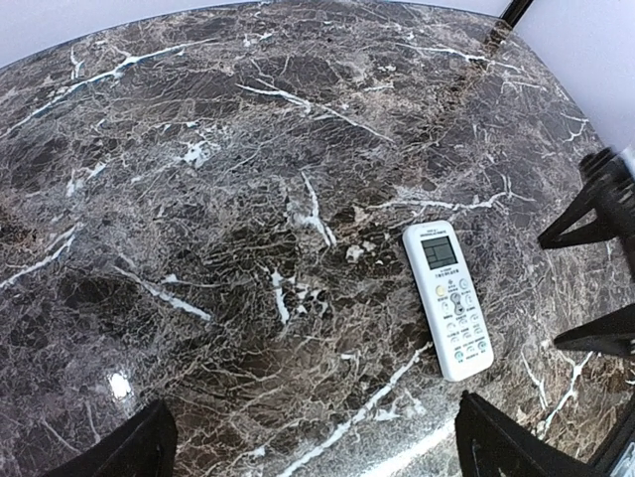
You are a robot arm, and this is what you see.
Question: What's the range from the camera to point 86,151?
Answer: In camera coordinates, point 86,151 has a depth of 25.8 cm.

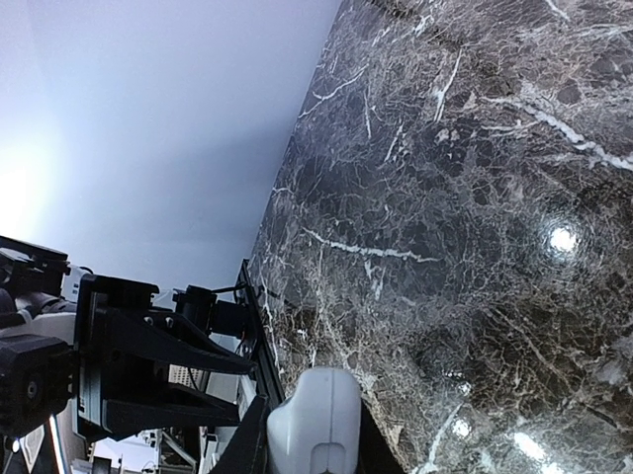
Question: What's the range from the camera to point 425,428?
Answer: In camera coordinates, point 425,428 has a depth of 18.2 cm.

